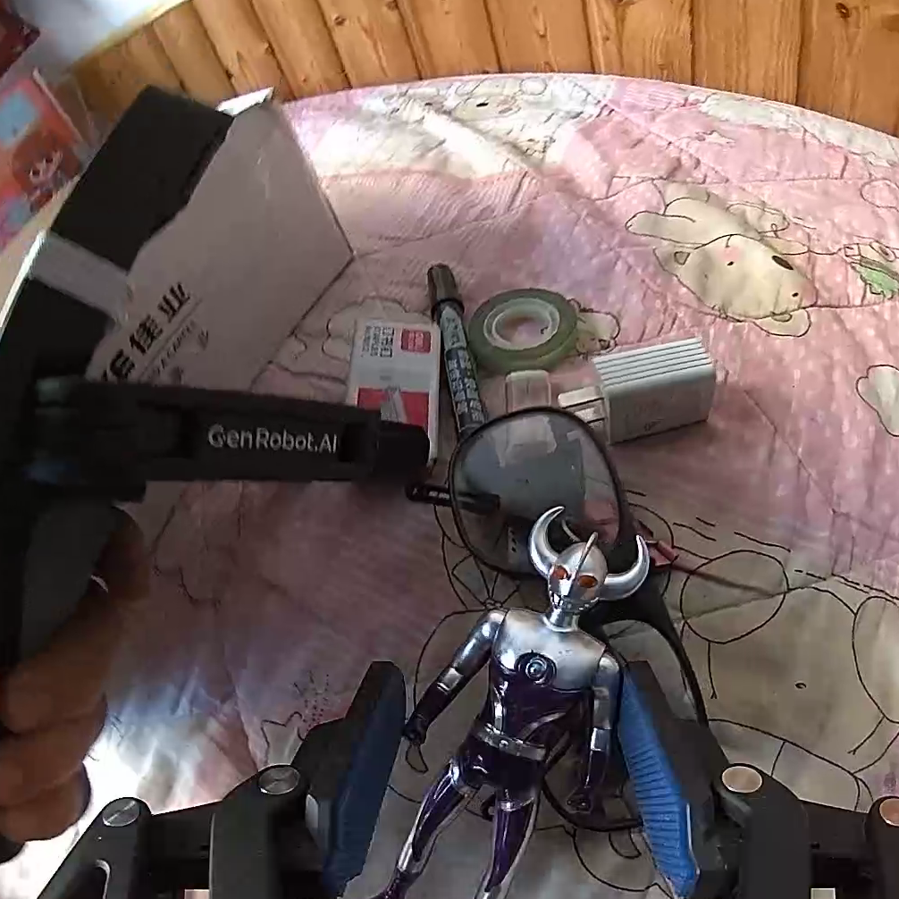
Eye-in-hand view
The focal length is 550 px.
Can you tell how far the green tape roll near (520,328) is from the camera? 9.1 inches
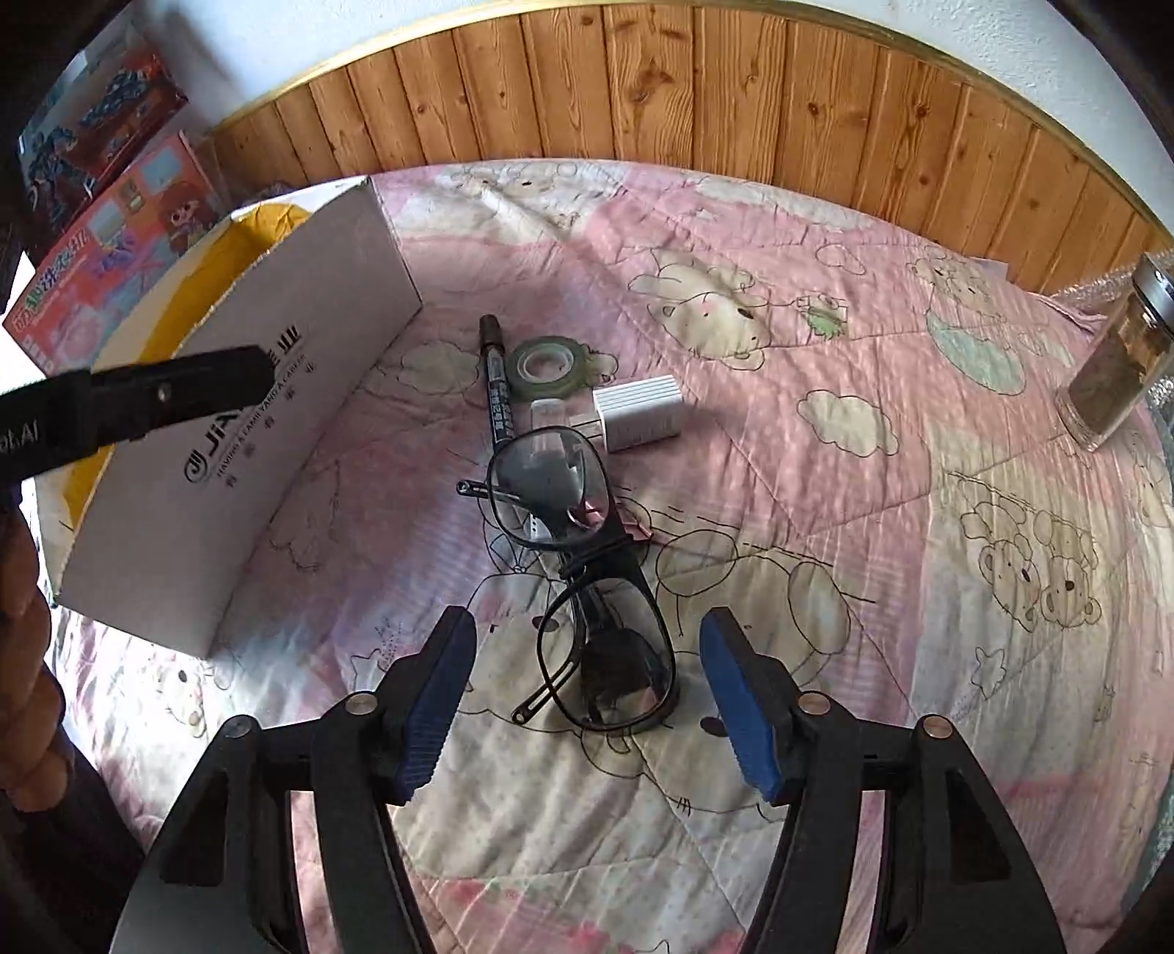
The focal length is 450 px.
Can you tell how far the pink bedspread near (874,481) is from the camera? 8.3 inches
